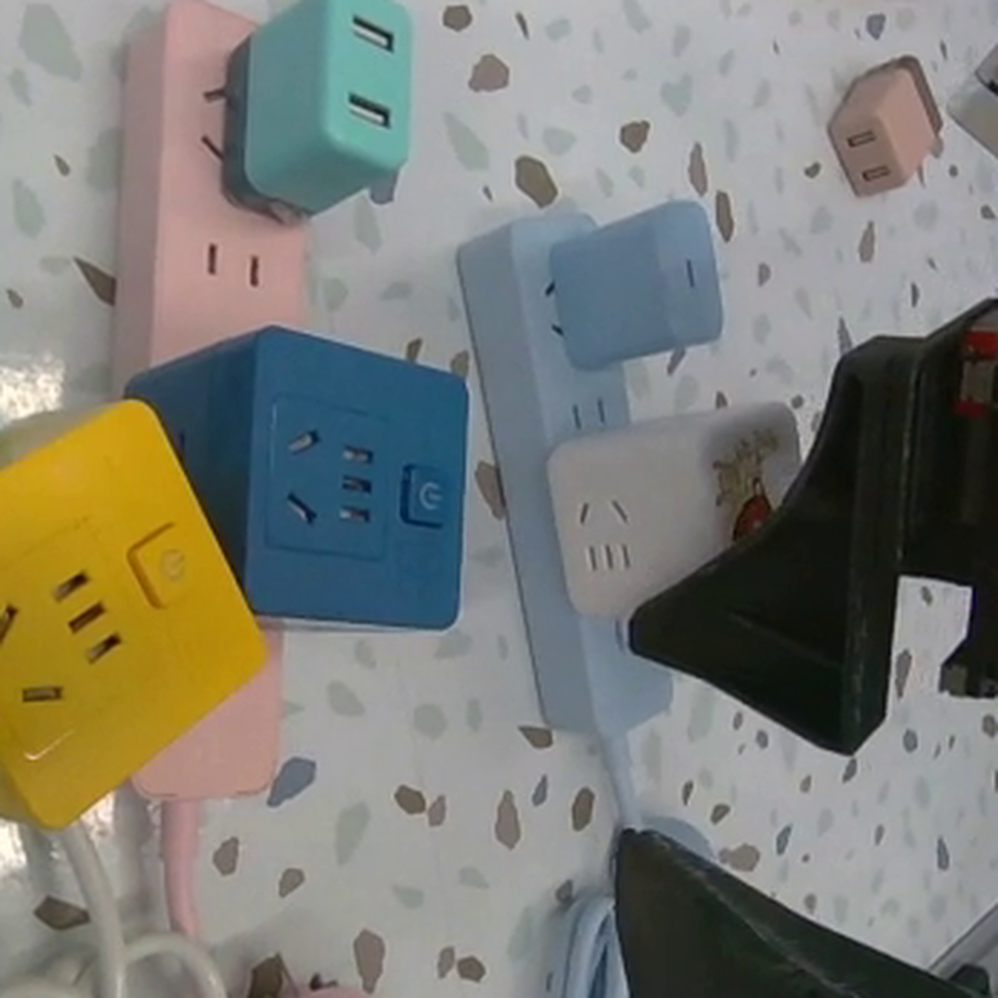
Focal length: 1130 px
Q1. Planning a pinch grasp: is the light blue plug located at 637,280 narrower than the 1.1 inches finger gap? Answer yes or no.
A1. no

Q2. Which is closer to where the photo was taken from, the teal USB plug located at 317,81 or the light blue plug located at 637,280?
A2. the teal USB plug

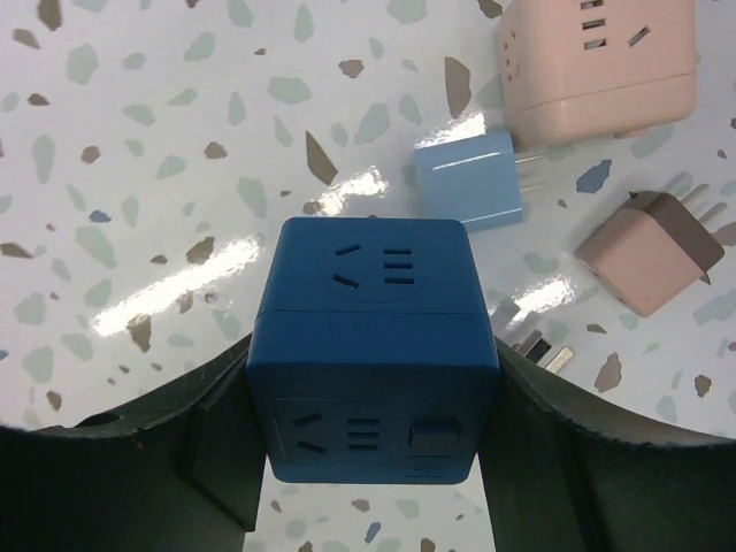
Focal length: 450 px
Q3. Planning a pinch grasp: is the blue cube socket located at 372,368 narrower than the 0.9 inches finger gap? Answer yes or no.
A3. no

